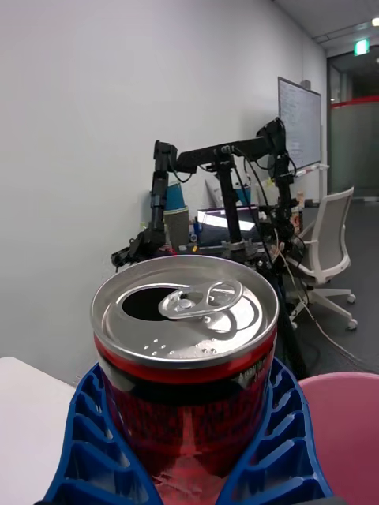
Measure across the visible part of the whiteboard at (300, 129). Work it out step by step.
True span ≈ 85.9 cm
Edge pixels: (299, 86), (301, 167)
Span in pixels = √((301 − 299)² + (167 − 86)²) = 81 px
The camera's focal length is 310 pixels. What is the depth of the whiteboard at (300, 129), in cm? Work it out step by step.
Distance from the camera = focal length × true span ÷ span in pixels = 310 × 85.9 ÷ 81 = 328.8 cm
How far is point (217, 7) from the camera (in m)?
2.403
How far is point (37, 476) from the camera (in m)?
0.449
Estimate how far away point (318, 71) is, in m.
5.024
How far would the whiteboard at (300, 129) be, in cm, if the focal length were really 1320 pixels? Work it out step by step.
Distance from the camera = focal length × true span ÷ span in pixels = 1320 × 85.9 ÷ 81 = 1399.9 cm
